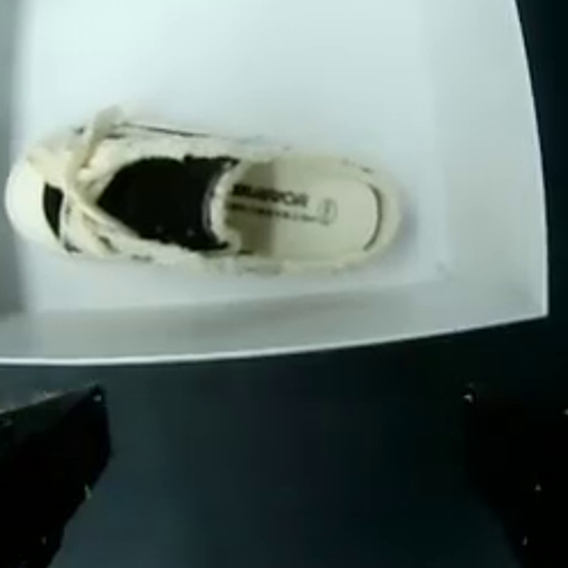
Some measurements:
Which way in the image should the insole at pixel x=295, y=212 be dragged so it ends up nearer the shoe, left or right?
Left
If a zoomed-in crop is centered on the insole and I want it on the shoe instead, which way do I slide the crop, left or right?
Left
